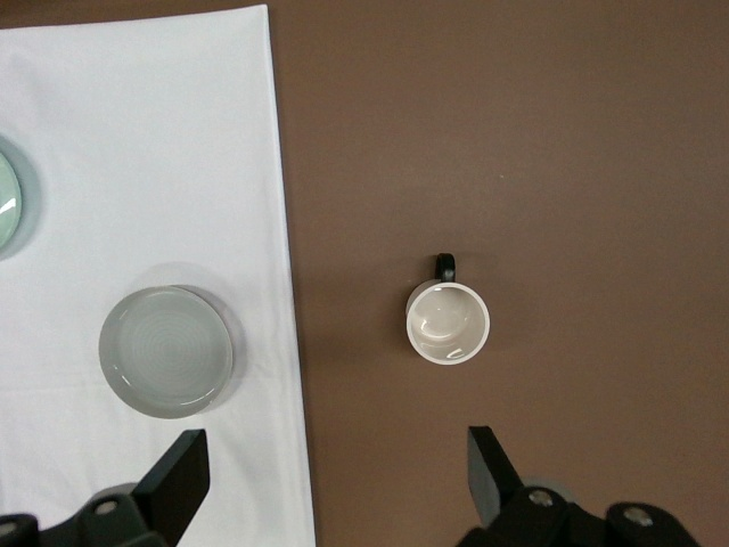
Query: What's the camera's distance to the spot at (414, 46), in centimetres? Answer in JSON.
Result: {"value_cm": 55.4}
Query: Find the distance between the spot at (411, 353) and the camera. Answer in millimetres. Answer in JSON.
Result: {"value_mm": 594}
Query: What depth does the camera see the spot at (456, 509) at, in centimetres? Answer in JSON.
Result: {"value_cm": 60.8}
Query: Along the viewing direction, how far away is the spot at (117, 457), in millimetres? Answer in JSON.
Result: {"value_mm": 621}
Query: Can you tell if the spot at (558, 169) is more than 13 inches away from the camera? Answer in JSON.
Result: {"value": true}
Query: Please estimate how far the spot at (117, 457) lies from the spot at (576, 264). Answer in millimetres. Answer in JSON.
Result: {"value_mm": 686}
